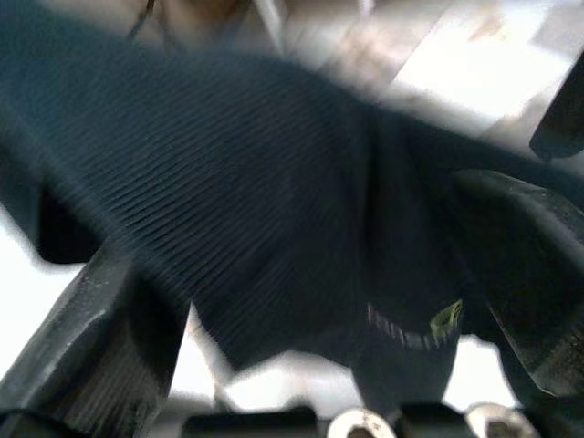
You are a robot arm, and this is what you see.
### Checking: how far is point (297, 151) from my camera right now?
I'd estimate 2.8in.

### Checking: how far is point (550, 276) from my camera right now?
I'd estimate 2.5in.

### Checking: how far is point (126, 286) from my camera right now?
I'd estimate 2.3in.

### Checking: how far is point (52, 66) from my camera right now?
I'd estimate 2.5in.

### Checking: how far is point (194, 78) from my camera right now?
I'd estimate 2.6in.

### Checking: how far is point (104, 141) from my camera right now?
I'd estimate 2.3in.

